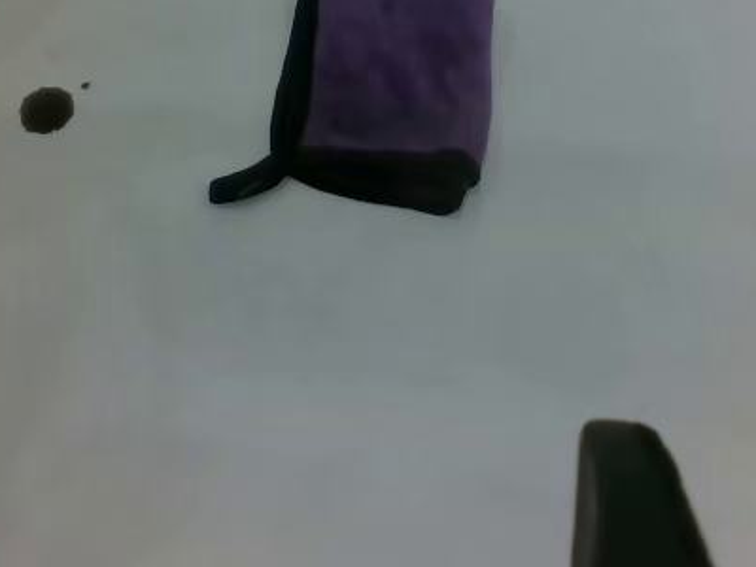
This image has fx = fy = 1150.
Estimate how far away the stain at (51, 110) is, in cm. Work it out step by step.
True size ≈ 2.6 cm
Edges: (19, 110), (72, 110)
Size in pixels = 72 − 19 = 53 px
Depth = focal length × true size / size in pixels = 1150 × 2.6 / 53 = 56.4 cm
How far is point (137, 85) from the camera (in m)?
0.578
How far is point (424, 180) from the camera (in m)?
0.533
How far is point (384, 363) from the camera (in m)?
0.501
